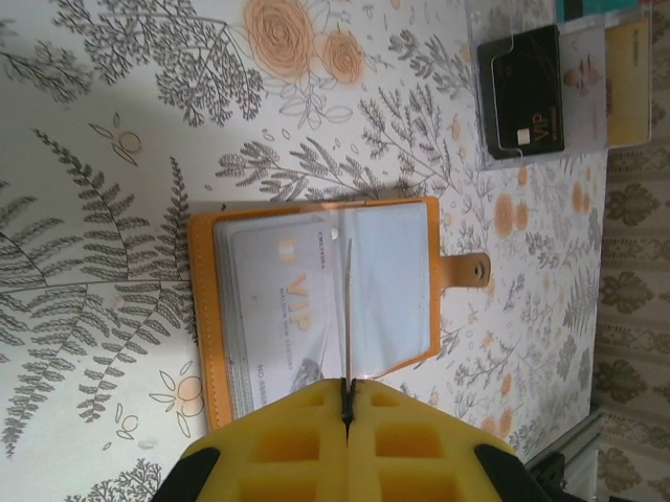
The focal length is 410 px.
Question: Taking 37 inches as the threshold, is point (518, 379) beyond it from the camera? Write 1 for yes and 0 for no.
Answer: 0

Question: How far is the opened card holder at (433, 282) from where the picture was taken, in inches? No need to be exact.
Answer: 10 inches.

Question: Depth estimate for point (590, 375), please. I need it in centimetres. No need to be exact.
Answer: 60 centimetres.

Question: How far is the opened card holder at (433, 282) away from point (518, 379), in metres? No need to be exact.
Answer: 0.23 metres.

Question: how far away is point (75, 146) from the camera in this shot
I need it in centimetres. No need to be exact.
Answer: 14 centimetres.

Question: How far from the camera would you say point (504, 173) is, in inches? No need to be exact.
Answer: 14 inches.

